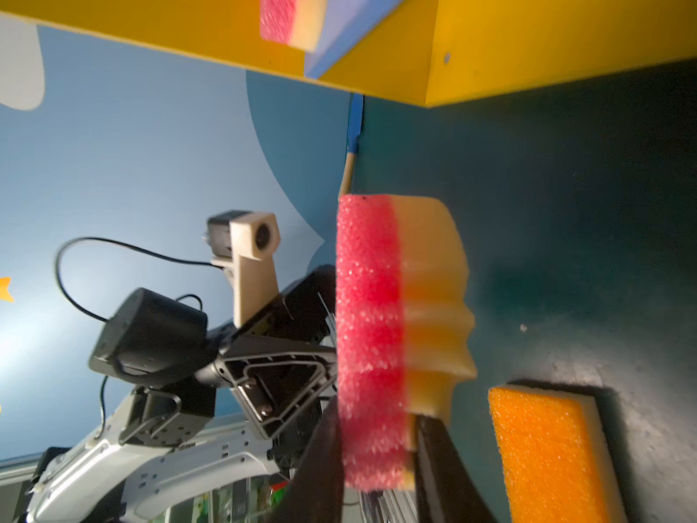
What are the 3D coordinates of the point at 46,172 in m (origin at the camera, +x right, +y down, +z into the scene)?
(-0.531, -0.150, 0.558)

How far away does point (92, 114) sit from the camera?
543mm

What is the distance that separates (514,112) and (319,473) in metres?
0.247

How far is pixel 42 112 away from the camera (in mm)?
527

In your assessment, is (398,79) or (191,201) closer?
(398,79)

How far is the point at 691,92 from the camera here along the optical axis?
0.384 ft

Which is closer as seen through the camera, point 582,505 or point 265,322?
point 582,505

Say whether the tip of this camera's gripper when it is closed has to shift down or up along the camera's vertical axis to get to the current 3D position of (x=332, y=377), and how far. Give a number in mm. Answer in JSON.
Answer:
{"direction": "down", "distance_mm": 26}

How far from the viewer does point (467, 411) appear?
0.909 ft

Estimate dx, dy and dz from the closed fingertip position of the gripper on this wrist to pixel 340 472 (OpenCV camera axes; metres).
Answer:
(-0.009, 0.008, -0.016)

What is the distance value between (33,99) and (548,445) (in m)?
0.811

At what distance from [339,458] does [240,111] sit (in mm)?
652

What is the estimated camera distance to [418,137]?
0.339 metres

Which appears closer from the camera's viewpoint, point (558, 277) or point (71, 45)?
point (558, 277)

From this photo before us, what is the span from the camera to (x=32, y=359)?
666 mm

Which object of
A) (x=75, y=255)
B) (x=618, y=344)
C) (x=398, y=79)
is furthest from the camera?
(x=75, y=255)

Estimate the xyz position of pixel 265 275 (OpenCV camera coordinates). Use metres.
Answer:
(-0.069, 0.010, 0.257)

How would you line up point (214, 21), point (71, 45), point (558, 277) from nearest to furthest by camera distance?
point (558, 277) → point (214, 21) → point (71, 45)

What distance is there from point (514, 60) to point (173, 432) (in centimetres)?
42.4

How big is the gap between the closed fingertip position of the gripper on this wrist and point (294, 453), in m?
0.412

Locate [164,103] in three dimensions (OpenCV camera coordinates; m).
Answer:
(-0.343, -0.278, 0.562)

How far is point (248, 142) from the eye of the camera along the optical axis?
2.041ft

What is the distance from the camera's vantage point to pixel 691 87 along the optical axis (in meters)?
0.117

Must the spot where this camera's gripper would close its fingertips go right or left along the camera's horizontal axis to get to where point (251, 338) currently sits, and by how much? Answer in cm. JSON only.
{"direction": "left", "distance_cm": 7.2}

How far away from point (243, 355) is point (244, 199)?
526mm

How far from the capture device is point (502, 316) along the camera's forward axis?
0.759 feet

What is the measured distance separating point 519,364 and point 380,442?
0.185 meters
